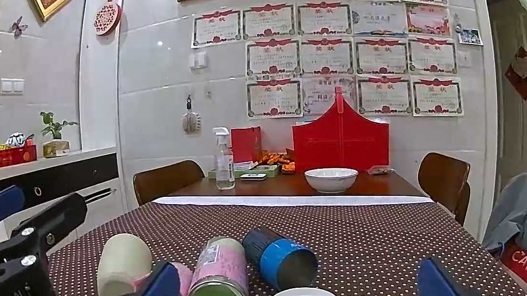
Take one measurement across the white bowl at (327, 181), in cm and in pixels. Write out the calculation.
Actual size ≈ 14.6 cm
Edges: (307, 180), (354, 180)
Apparent size = 354 - 307 = 47 px
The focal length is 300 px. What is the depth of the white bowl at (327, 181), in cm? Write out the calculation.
Depth = focal length · actual size / apparent size = 300 · 14.6 / 47 = 93.2 cm
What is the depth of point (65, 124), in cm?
133.5
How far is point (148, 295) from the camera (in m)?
0.09
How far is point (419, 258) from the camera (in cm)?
44.9
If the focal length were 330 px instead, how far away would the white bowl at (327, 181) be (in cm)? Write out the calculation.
Depth = focal length · actual size / apparent size = 330 · 14.6 / 47 = 102.5 cm
